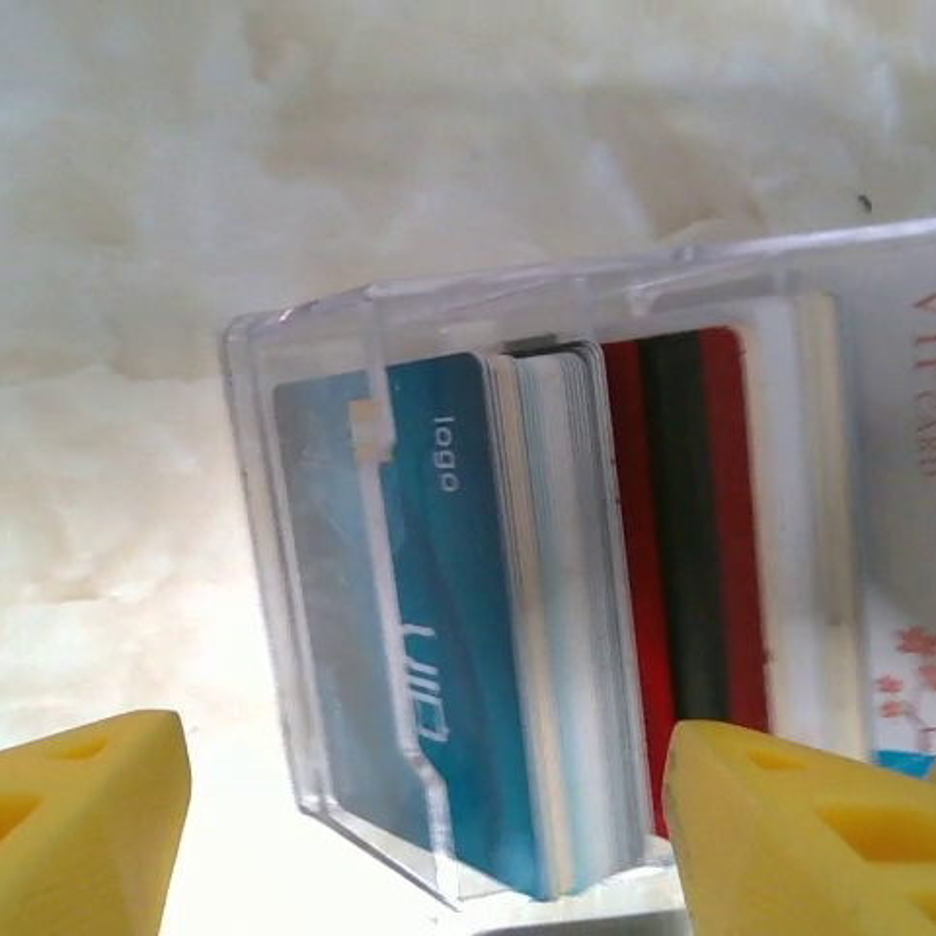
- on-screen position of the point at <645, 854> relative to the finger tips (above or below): below
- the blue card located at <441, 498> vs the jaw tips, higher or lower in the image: higher
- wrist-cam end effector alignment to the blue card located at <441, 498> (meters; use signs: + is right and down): [0.00, -0.02]
